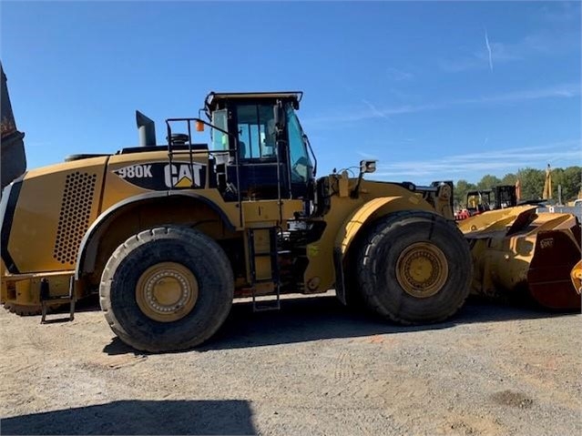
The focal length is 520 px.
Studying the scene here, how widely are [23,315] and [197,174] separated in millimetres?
2470

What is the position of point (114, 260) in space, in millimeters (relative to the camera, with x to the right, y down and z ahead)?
(-1851, 448, 5484)

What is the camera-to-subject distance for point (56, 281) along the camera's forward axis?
568cm

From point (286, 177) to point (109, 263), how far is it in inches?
92.5

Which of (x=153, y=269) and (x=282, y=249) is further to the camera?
(x=282, y=249)

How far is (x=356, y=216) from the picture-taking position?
6438 mm

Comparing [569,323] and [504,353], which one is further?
[569,323]

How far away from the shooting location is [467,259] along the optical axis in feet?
21.0

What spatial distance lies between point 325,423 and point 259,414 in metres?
0.50

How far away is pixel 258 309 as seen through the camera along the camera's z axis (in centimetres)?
606

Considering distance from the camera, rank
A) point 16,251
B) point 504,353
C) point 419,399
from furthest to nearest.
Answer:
1. point 16,251
2. point 504,353
3. point 419,399

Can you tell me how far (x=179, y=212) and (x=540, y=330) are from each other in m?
4.27

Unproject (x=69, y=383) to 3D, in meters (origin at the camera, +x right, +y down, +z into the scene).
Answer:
(-1.95, 1.46, 4.61)

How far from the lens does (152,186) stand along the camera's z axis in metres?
6.12

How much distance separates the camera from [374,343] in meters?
5.41

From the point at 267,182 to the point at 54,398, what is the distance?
3342mm

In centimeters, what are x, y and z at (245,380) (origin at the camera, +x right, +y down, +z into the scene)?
(-39, 139, 447)

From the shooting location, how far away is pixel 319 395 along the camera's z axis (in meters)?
4.06

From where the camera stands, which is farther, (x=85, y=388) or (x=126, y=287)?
(x=126, y=287)

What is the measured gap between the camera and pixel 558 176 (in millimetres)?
73438

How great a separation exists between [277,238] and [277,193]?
0.63 m

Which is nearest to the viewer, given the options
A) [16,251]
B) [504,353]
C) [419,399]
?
[419,399]

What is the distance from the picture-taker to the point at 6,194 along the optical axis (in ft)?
19.5
